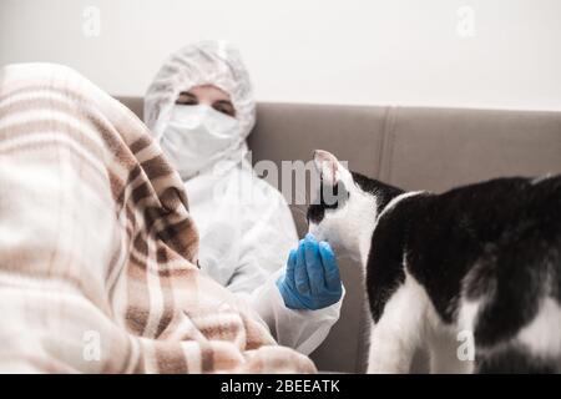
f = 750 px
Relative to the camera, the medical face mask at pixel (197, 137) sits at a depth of 166 centimeters.
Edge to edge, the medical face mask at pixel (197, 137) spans 17 centimeters.
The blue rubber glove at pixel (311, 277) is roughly 10 centimeters across.
